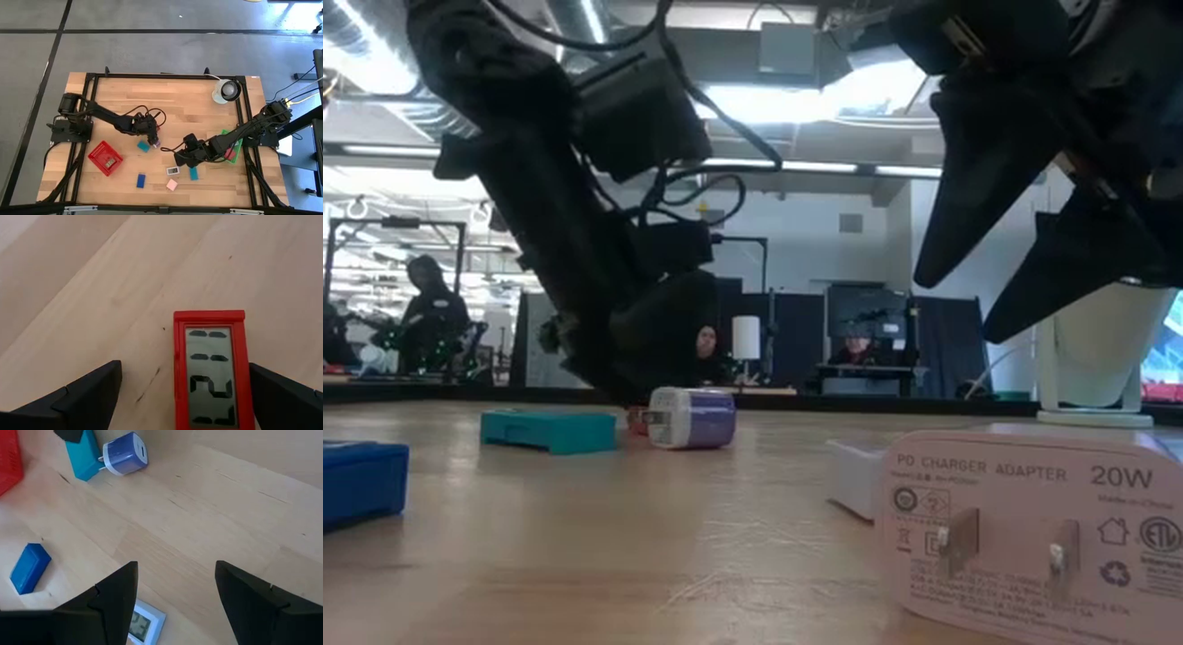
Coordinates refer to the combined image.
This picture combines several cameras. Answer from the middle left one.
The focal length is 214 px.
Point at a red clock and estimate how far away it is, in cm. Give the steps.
Position in the image: (213, 376)
Edges: (174, 381), (249, 379)
Apparent size = sqrt((249 - 174)^2 + (381 - 379)^2) = 75 px
Actual size: about 3.4 cm
Depth = focal length * actual size / apparent size = 214 * 3.4 / 75 = 9.7 cm
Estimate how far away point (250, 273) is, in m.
0.12
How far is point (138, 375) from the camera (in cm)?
10.9
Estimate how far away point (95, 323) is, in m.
0.12
